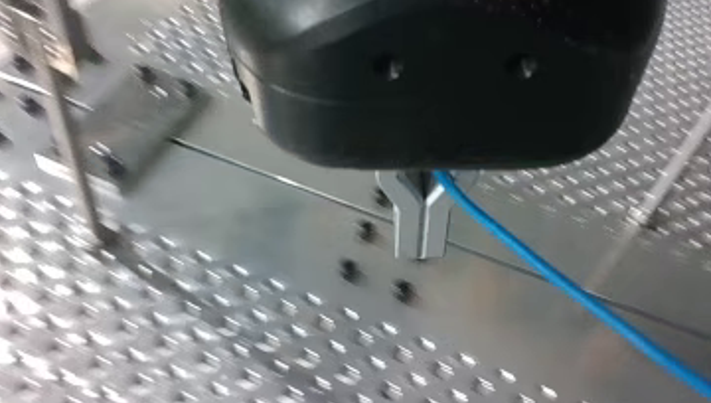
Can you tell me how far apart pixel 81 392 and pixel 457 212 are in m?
0.216

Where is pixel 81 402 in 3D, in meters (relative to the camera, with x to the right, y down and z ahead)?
(-0.113, 0.083, 0.251)

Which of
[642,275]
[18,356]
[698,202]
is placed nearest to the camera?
[18,356]

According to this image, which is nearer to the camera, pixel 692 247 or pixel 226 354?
pixel 226 354

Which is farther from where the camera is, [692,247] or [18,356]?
[692,247]

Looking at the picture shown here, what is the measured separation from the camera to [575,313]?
1.052ft

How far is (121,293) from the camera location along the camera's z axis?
28.9cm

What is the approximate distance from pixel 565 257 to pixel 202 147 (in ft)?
0.738

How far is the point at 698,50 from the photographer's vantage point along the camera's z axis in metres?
0.540

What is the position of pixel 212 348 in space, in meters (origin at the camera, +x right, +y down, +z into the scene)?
(-0.065, 0.067, 0.276)

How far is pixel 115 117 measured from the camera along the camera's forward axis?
366 mm

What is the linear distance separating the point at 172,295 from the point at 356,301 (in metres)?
0.090

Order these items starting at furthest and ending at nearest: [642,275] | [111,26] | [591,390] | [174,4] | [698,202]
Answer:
[174,4] → [111,26] → [698,202] → [642,275] → [591,390]

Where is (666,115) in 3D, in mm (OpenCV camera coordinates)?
(242, -67, 462)

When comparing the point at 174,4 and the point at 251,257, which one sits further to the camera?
the point at 174,4

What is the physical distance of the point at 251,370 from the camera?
27.2cm

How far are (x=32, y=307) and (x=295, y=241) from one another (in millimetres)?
126

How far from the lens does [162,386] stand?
0.261 metres

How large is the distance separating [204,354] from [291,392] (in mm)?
43

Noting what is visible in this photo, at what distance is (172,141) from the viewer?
366 mm

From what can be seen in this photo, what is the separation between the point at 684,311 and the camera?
1.090ft

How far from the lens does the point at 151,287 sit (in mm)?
294

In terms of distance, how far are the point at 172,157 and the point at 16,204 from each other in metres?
0.083
